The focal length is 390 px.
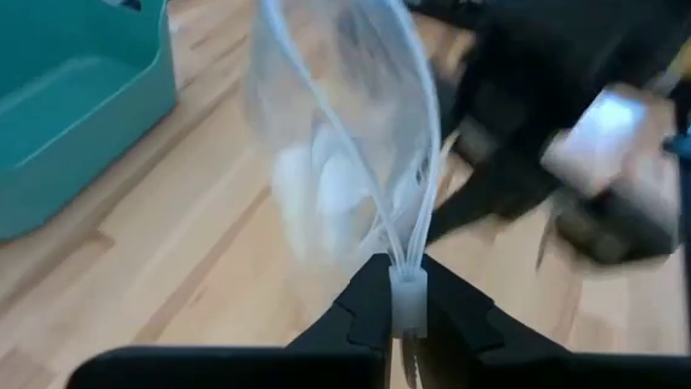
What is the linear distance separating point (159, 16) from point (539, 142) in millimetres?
354

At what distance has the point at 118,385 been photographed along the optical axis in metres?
0.04

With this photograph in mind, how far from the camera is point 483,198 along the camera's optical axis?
0.595 ft

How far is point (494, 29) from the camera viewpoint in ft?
0.53

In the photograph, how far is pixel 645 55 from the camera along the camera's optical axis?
0.14 m

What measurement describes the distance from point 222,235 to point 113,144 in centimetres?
14.0

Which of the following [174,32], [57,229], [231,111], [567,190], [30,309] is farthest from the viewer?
[174,32]

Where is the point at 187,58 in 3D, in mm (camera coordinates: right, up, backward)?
(-202, 173, -509)

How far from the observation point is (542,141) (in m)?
0.18

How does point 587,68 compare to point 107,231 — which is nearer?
point 587,68

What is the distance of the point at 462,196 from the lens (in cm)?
18.0

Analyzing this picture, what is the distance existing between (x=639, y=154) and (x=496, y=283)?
0.947 feet

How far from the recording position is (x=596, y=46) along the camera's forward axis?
13.5cm

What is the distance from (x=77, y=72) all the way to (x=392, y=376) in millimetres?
484

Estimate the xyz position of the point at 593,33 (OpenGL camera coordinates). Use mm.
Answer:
(87, 56, -136)

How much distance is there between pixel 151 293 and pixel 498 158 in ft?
0.94

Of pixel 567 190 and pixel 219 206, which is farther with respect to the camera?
pixel 219 206

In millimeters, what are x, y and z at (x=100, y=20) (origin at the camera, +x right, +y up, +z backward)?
(-271, 192, -439)

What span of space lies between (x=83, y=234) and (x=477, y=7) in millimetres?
607

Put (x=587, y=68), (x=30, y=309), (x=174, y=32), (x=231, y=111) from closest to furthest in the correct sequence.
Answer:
1. (x=587, y=68)
2. (x=30, y=309)
3. (x=231, y=111)
4. (x=174, y=32)

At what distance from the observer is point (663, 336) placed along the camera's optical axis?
1.110ft

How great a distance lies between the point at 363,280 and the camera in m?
0.08

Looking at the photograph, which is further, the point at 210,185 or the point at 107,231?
the point at 210,185
